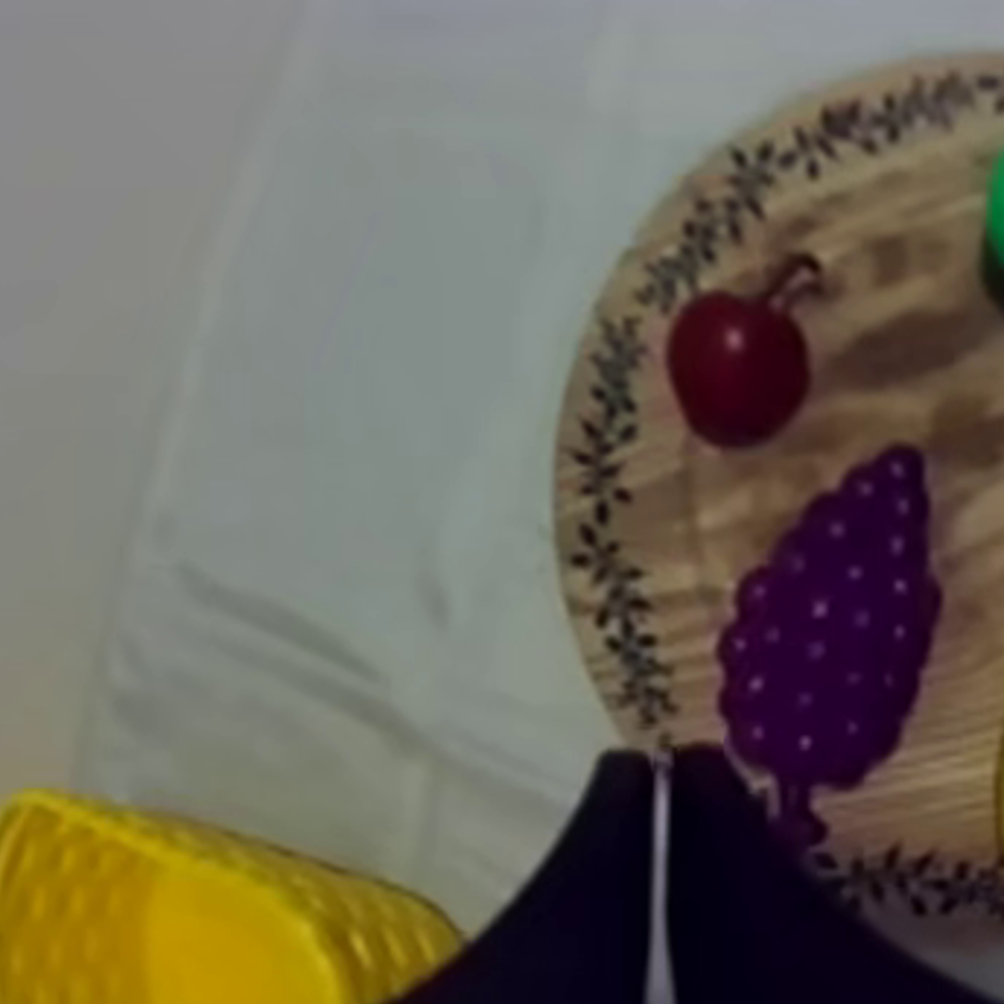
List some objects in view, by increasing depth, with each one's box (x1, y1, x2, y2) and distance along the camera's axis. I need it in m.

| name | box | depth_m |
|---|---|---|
| purple toy grapes | [718, 447, 943, 846] | 0.360 |
| red toy cherry | [665, 254, 820, 447] | 0.387 |

